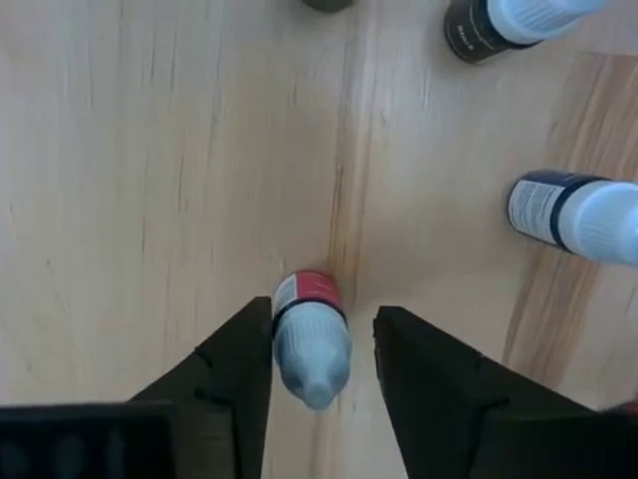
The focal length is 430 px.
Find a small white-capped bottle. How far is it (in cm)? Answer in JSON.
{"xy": [621, 225], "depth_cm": 8.1}
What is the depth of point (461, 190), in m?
0.12
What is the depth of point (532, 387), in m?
0.07
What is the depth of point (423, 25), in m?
0.11
